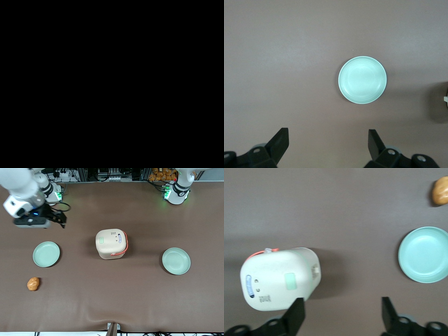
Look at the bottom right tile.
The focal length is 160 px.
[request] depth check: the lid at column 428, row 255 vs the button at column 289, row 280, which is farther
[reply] In this photo, of the lid at column 428, row 255 and the button at column 289, row 280, the more distant one is the lid.
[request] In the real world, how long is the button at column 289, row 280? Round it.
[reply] The span of the button at column 289, row 280 along its longest direction is 4 centimeters.
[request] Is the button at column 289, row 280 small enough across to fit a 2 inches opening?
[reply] Yes
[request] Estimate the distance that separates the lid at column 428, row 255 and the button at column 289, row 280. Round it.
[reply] Going straight from the lid at column 428, row 255 to the button at column 289, row 280 covers 46 centimeters.
